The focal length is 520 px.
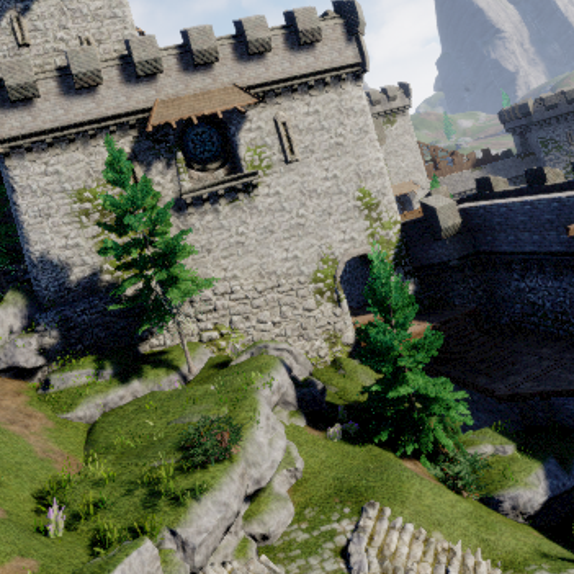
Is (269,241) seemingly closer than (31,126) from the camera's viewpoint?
No

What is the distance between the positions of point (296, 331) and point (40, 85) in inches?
687

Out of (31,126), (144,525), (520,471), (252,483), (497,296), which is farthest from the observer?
(497,296)

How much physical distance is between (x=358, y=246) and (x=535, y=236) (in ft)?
27.5

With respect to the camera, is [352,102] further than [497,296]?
No

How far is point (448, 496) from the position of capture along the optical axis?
18.6 metres

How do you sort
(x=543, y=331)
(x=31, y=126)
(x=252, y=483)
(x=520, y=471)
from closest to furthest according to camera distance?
(x=252, y=483)
(x=520, y=471)
(x=31, y=126)
(x=543, y=331)

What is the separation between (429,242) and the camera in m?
30.3

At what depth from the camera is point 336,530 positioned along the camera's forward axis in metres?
16.7

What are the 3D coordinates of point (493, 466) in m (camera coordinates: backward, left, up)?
(-20.43, -6.91, -5.93)

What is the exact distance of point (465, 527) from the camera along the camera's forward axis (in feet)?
57.7

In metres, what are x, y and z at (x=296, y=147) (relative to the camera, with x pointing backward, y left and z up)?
(-27.59, -0.46, 7.59)

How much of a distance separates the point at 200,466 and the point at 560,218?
19.3 meters

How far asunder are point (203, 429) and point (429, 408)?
8.32 m

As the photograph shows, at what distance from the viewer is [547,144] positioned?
7096 centimetres

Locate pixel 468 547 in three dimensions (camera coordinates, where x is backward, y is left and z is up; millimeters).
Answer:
(-17180, -4994, -7171)

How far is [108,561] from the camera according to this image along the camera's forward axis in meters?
11.4

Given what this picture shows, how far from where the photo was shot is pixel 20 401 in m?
20.4

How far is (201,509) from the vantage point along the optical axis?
1452 cm

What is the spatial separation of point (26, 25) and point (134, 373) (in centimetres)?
2084

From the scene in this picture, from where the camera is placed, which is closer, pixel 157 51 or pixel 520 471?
pixel 520 471

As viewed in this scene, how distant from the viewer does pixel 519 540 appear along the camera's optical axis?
17819 mm

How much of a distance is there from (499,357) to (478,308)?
3349mm
